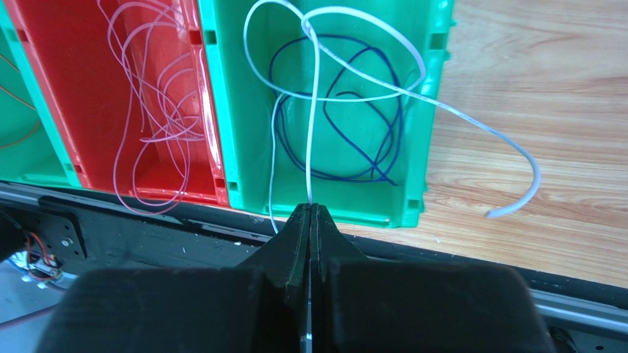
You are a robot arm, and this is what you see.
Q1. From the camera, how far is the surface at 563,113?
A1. Looks like 8.5 inches.

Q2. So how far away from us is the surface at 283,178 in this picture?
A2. Around 10.7 inches.

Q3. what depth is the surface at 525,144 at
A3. It's 9.1 inches away.

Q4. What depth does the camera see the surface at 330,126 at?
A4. The camera is 10.0 inches from the surface at 330,126.

